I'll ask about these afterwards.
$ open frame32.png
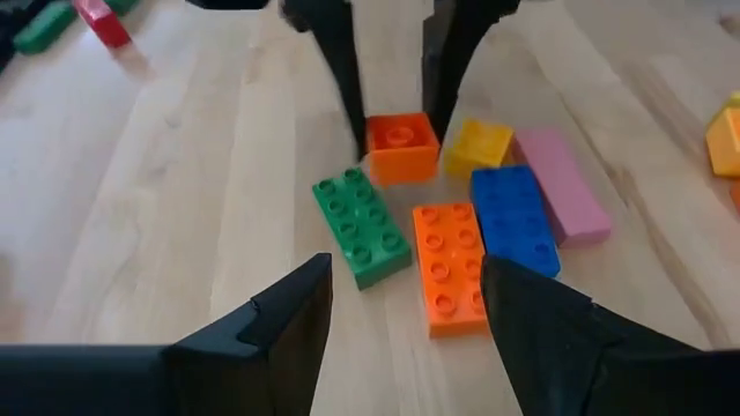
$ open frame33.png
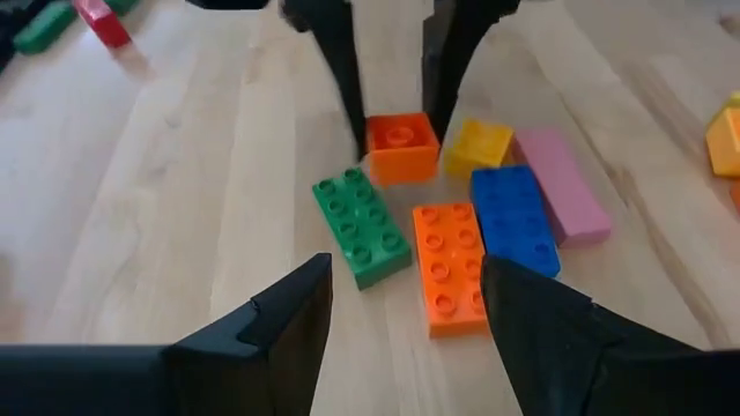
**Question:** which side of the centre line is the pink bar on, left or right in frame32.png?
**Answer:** right

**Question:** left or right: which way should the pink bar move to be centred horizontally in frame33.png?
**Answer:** left

